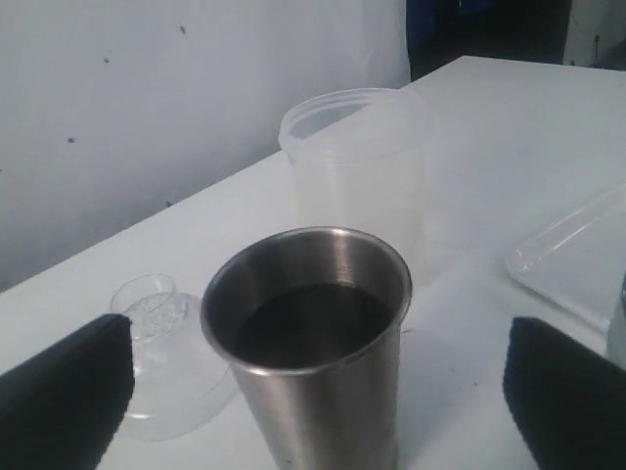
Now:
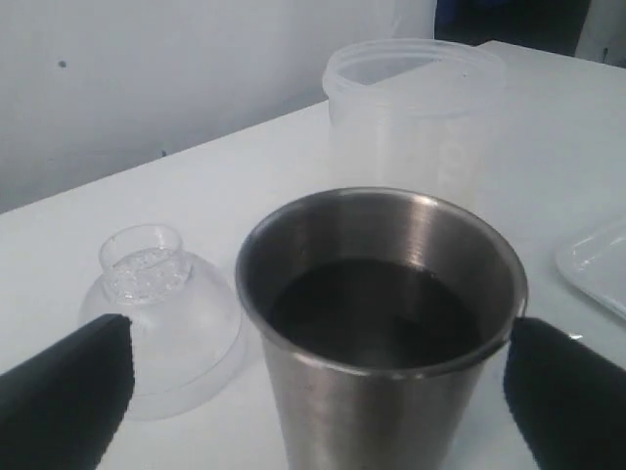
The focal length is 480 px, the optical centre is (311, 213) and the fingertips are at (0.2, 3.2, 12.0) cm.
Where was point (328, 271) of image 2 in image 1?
[281, 300]
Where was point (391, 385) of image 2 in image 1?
[320, 376]
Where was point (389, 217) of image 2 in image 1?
[318, 250]
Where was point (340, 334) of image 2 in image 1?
[297, 348]
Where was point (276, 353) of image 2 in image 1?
[239, 371]
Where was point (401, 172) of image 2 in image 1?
[352, 207]
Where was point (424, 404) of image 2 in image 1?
[349, 387]
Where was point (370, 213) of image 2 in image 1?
[302, 250]
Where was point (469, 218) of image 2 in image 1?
[371, 240]
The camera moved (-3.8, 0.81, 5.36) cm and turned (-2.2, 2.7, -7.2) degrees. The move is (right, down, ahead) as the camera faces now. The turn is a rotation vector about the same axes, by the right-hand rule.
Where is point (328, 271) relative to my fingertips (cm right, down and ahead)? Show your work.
Same point in image 1: (281, 300)
Lens distortion: small
With the camera's turn undone = (281, 300) rotated by (2.2, -2.7, 7.2) degrees = (249, 276)
Disparity in x = 249 - 328 = -79 px
Pixels from centre = 249 - 311 = -62 px
Depth = (focal length * move right - pixels from centre * move ahead) / disparity = (480 * (-3.8) - (-62) * 5.36) / (-79) = (-1824 - (-332.32)) / (-79) = -1491.68 / (-79) = 18.9 cm
Right of the camera = (x - centre x) * depth / focal length = (328 - 311) * 18.9 / 480 = 0.7 cm
Down from the camera = (y - centre y) * depth / focal length = (271 - 213) * 18.9 / 480 = 2.3 cm
From the fingertips = (right, down, depth) - fingertips = (0.7, 2.3, 18.9) - (0.2, 3.2, 12.0) = (0.5, -0.9, 6.9) cm
If I closed now, would that point be between the fingertips? no
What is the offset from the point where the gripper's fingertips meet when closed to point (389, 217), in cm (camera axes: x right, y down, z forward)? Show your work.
Same point in image 1: (318, 250)
Lens distortion: small
With the camera's turn undone = (318, 250) rotated by (2.2, -2.7, 7.2) degrees = (292, 231)
Disparity in x = 292 - 389 = -97 px
Pixels from centre = 292 - 311 = -19 px
Depth = (focal length * move right - pixels from centre * move ahead) / disparity = (480 * (-3.8) - (-19) * 5.36) / (-97) = (-1824 - (-101.84)) / (-97) = -1722.16 / (-97) = 17.8 cm
Right of the camera = (x - centre x) * depth / focal length = (389 - 311) * 17.8 / 480 = 2.9 cm
Down from the camera = (y - centre y) * depth / focal length = (217 - 213) * 17.8 / 480 = 0.1 cm
From the fingertips = (right, down, depth) - fingertips = (2.9, 0.1, 17.8) - (0.2, 3.2, 12.0) = (2.7, -3.1, 5.8) cm
If I closed now, would that point be between the fingertips? no
